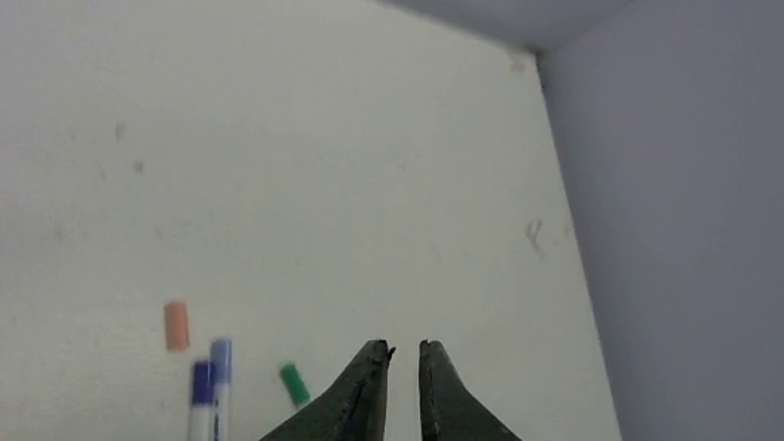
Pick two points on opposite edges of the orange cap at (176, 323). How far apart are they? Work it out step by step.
Physical size ≈ 3.3 cm
Edge pixels: (176, 300), (176, 351)
Size in pixels = 351 - 300 = 51 px
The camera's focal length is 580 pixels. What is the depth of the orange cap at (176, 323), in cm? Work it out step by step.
Distance = focal length * physical size / size in pixels = 580 * 3.3 / 51 = 37.5 cm
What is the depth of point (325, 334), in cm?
46.7
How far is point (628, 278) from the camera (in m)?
0.768
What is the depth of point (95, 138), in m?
0.381
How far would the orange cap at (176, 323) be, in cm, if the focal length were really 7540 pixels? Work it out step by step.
Distance = focal length * physical size / size in pixels = 7540 * 3.3 / 51 = 487.9 cm
